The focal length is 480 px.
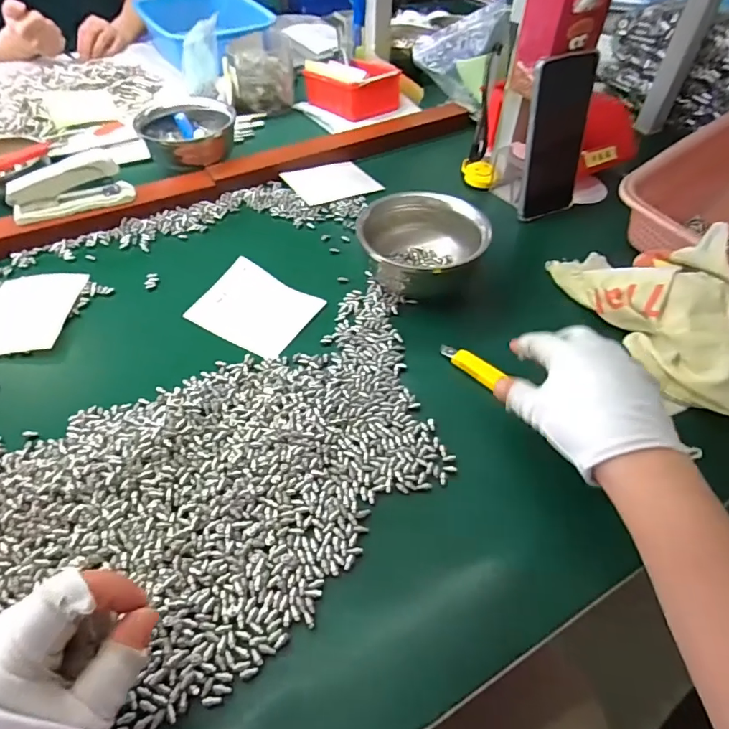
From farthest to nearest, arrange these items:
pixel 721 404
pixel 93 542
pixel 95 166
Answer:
pixel 95 166
pixel 721 404
pixel 93 542

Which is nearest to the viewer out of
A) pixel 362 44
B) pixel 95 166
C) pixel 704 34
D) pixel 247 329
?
pixel 247 329

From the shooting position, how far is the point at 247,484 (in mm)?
350

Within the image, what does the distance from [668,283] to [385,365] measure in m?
0.257

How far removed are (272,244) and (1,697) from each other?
463 mm

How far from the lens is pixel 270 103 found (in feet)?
2.544

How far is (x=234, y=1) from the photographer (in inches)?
41.03

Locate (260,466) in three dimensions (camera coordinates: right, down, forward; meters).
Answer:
(-0.078, 0.076, 0.359)

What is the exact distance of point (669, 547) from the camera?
265 millimetres

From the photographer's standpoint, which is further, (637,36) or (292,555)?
(637,36)

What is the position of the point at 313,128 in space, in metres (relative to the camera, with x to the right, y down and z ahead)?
(-0.082, -0.376, 0.772)

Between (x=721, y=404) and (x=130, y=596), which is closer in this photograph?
(x=130, y=596)

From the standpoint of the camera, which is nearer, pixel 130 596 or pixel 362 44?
pixel 130 596

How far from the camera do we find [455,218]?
0.475 meters

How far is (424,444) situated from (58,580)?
24.7 cm

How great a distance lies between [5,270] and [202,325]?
247mm

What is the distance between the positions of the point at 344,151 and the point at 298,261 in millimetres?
222

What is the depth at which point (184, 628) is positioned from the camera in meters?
0.290

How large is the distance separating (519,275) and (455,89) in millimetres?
355

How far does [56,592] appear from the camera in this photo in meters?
0.209

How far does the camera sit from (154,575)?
0.998ft

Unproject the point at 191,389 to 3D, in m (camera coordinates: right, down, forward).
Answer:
(-0.145, 0.021, 0.407)

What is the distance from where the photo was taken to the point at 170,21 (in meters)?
0.998
